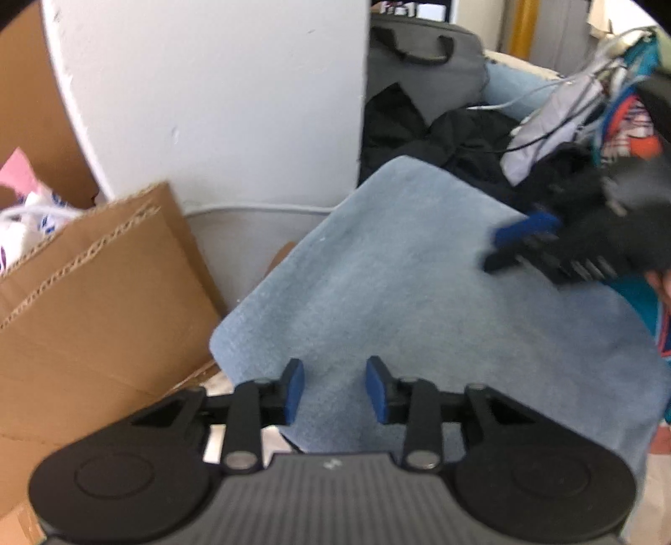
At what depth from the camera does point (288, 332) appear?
0.576 feet

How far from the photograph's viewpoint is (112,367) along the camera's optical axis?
0.180 meters

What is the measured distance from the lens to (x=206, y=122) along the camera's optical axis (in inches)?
7.06

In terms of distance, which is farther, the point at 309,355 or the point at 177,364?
the point at 177,364

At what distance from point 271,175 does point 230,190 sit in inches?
1.50

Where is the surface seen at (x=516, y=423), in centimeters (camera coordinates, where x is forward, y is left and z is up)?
(7.0, -5.2, -3.6)

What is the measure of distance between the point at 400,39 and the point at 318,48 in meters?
0.378

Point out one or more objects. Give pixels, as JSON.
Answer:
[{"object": "cardboard box", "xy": [97, 285]}, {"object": "light blue garment", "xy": [420, 302]}]

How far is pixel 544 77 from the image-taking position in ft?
1.705

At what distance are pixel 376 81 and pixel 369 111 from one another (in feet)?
0.190

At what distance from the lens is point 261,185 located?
0.244 meters

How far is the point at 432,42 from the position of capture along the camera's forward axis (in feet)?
1.398

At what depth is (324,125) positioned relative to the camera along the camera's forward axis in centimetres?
23.8

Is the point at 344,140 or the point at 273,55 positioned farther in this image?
the point at 344,140

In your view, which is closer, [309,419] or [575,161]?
[309,419]

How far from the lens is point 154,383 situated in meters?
0.222

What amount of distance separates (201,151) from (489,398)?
22.4 cm

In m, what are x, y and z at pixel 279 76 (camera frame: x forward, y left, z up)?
(0.184, 0.038, 0.160)
